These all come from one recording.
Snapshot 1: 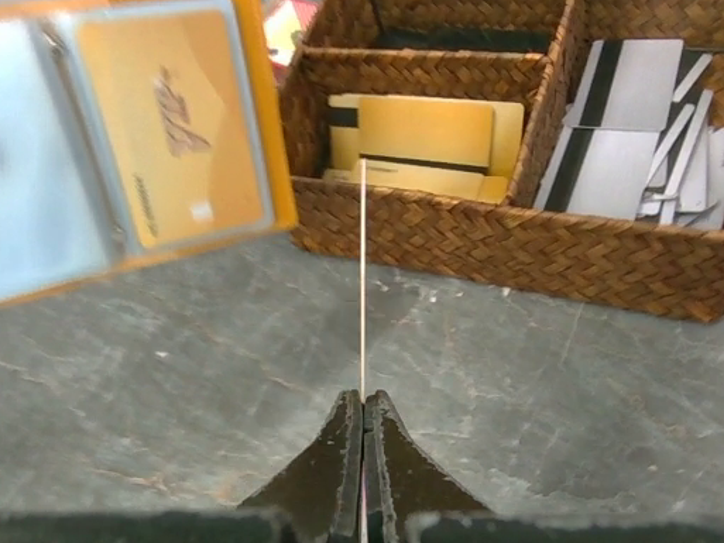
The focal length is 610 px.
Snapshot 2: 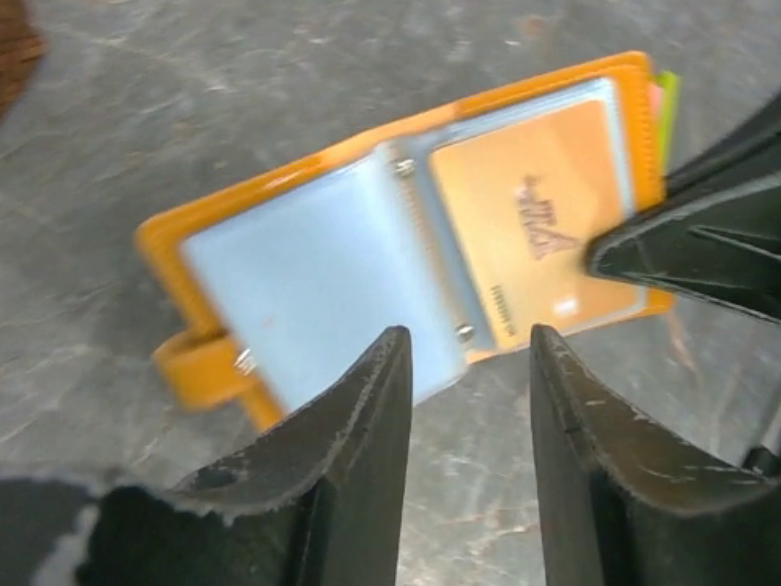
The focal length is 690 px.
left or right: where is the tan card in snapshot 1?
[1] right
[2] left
2
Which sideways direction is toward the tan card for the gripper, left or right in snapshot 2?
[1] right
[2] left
1
